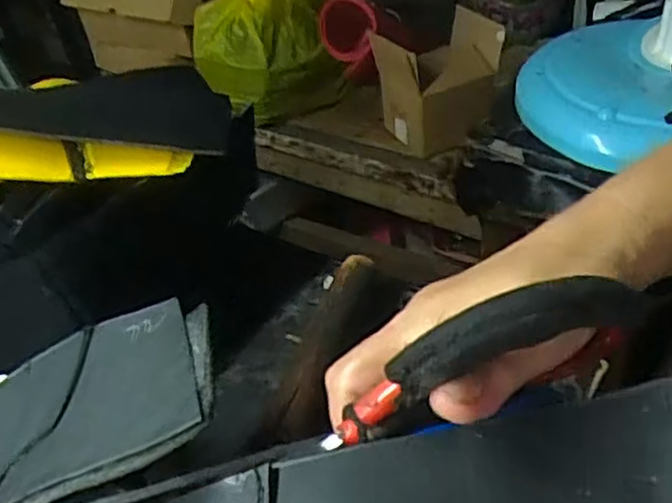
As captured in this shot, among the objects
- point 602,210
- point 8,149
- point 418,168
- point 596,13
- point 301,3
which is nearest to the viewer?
point 602,210

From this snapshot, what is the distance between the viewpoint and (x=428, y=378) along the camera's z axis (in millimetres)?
188

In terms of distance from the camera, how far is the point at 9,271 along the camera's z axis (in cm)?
36.1

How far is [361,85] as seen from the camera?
43.22 inches

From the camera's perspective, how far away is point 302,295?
1.502 feet

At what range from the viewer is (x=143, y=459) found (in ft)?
0.885

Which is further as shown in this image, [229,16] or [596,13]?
[229,16]

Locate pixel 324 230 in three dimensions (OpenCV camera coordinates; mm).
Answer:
(-23, -42, 1347)

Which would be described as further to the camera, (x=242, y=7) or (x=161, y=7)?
(x=161, y=7)

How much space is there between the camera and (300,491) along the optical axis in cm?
19.8

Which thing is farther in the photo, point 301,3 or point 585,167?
point 301,3

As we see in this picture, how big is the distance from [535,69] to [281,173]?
1.944 feet

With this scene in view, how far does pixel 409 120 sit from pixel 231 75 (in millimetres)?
301

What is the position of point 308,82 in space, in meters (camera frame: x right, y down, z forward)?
(-0.045, -0.276, 1.113)

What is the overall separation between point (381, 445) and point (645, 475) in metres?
0.077

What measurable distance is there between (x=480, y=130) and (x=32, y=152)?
0.492 metres

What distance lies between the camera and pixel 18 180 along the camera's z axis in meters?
0.380

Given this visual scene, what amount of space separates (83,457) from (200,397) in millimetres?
59

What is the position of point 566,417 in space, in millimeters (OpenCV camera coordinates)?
(69, 50, 204)

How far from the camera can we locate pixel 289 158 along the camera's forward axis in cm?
121.0

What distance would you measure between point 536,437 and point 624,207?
0.100 metres

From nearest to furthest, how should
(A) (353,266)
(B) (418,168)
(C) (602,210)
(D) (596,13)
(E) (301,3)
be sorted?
(C) (602,210) < (A) (353,266) < (D) (596,13) < (B) (418,168) < (E) (301,3)

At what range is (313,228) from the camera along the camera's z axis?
1.354 m
